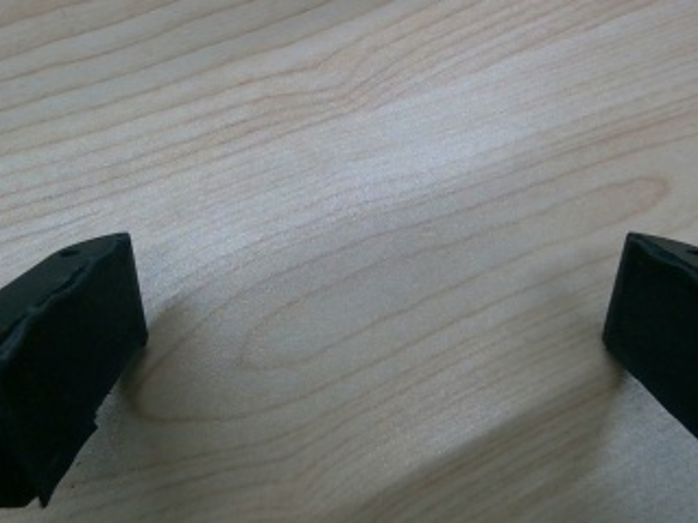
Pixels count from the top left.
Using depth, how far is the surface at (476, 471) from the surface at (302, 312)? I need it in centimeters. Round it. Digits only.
5
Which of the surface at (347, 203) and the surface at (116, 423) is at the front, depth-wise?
surface at (116, 423)
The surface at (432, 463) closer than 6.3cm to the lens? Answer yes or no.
no
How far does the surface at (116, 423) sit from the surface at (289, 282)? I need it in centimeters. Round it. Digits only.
4
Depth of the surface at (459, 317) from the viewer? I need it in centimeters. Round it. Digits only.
10
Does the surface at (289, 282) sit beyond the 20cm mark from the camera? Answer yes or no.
no
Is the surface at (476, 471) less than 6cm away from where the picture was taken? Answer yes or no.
no
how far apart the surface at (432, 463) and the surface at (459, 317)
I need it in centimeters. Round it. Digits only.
3
